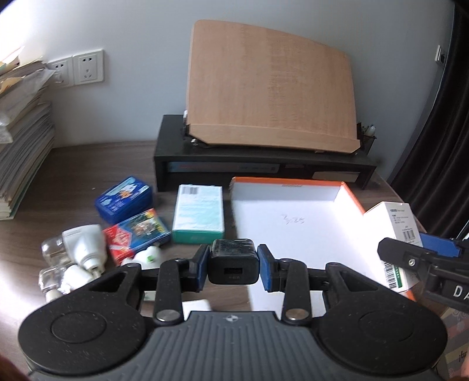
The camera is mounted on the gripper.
If the black USB charger tows the red-and-blue pack at pixel (137,234) behind it, which way is the pair heading in the image, right or left?
=> right
A case fits the teal box at pixel (199,217) snugly. Would there be room to spare if the wooden board at pixel (269,85) were put in it instead?
=> no
To get the blue card pack at pixel (124,199) centred in the shot as soon as possible, should the camera turn right or left?
=> left
If a tool sweeps the black USB charger leftward in the camera image, does the black USB charger get closer to the red-and-blue pack at pixel (137,234)?
=> yes
Suppose the teal box at pixel (199,217) exactly fills one box and the wooden board at pixel (269,85) exactly fills another. Which box holds the teal box at pixel (199,217), the smaller box or the bigger box?
=> the smaller box
A robot reported the blue card pack at pixel (124,199) as the less distant object compared with the black USB charger. Was that report accurate?
=> no
